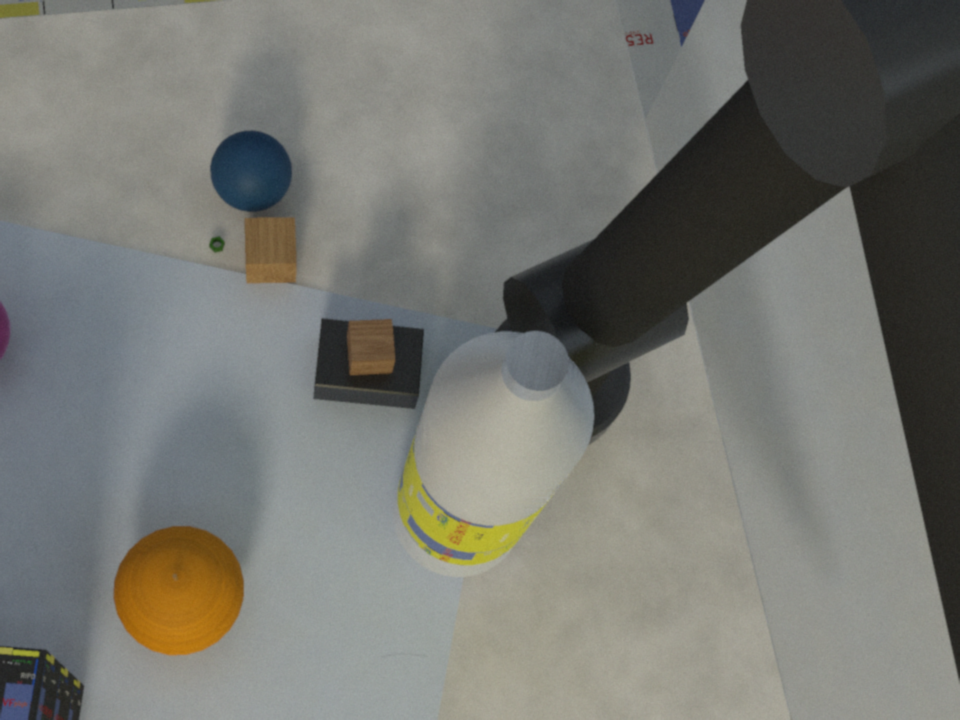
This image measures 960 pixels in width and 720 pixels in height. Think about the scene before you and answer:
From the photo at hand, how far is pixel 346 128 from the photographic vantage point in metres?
1.050

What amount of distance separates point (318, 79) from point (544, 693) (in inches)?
18.65

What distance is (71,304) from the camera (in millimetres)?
975

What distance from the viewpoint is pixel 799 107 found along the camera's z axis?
1.618ft

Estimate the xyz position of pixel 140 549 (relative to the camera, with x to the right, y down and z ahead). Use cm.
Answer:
(-20.6, 11.5, 86.6)

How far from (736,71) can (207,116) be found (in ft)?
1.430

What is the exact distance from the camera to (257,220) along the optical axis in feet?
3.205

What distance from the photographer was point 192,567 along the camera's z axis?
33.70 inches

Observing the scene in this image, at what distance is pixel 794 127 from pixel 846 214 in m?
0.533

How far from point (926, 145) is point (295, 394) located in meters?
0.580

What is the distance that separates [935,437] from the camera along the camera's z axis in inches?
20.01

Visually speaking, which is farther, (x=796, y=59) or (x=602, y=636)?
(x=602, y=636)

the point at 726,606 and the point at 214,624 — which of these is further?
the point at 726,606

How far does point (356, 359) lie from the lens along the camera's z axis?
92.7cm

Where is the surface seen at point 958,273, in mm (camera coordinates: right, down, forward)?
(162, -29, 483)

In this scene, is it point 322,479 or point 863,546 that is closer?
point 322,479

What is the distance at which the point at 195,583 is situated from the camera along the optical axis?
853mm

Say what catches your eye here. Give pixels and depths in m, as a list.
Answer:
- ball [251, 171]: 0.969 m
- cube [270, 250]: 0.971 m
